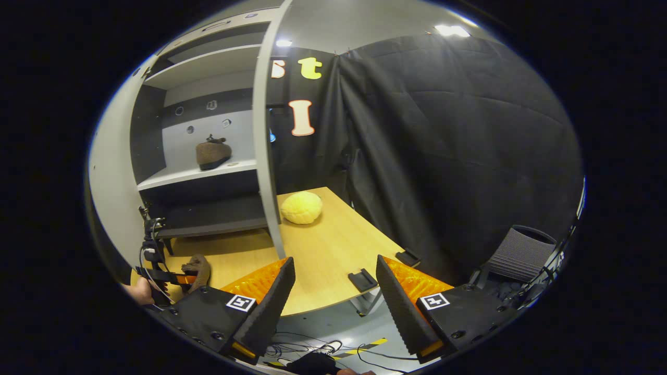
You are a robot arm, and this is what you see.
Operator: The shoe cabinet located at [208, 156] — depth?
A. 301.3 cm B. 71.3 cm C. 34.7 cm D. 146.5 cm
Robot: C.
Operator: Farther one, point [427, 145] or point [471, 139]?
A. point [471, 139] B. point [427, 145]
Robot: B.
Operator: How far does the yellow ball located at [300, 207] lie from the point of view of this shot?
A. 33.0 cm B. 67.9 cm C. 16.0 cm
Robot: B.
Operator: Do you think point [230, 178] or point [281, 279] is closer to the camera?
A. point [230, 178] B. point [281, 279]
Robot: B.
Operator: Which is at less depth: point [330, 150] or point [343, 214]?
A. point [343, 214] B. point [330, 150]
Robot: A.
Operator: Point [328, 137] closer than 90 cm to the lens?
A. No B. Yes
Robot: A.
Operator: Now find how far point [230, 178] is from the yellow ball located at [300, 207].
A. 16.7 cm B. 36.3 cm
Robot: B.
